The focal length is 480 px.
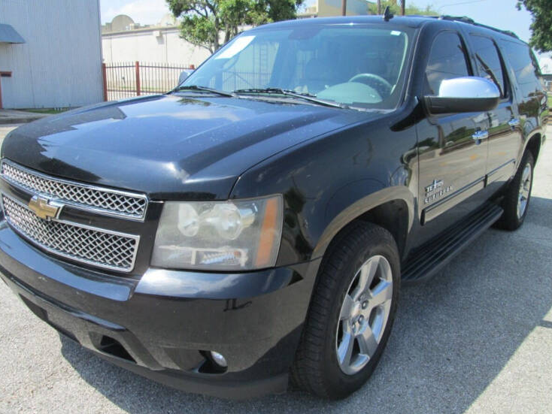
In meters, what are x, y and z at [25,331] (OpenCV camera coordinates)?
(-1.46, 0.73, 2.77)

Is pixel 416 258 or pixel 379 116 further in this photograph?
pixel 416 258

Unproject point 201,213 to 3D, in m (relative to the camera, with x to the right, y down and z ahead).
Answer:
(-0.27, 0.02, 1.73)

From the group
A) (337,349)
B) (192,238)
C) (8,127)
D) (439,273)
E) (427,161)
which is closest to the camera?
(192,238)

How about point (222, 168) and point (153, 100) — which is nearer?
point (222, 168)

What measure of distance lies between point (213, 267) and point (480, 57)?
3.06 m

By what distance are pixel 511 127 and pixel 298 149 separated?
2.95 meters

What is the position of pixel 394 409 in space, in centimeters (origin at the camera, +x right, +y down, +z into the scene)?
(56, 96, 227)

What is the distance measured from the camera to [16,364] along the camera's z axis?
246 centimetres

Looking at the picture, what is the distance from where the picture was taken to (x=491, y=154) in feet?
12.2

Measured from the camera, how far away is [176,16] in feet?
93.9

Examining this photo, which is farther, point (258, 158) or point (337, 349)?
point (337, 349)

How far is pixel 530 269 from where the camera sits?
408 cm

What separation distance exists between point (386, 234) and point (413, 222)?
415 millimetres

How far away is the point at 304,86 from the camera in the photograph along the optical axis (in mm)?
2957

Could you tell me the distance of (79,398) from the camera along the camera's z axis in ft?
7.38

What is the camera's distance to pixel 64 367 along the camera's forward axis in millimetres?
2477

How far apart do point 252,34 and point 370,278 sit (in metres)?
2.27

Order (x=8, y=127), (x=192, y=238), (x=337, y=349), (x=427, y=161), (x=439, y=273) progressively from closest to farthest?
(x=192, y=238)
(x=337, y=349)
(x=427, y=161)
(x=439, y=273)
(x=8, y=127)

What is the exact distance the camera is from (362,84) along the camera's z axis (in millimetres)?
2813

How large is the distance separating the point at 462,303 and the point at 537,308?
522 mm

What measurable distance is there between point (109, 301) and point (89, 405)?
0.77m

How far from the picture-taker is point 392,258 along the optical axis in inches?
95.2
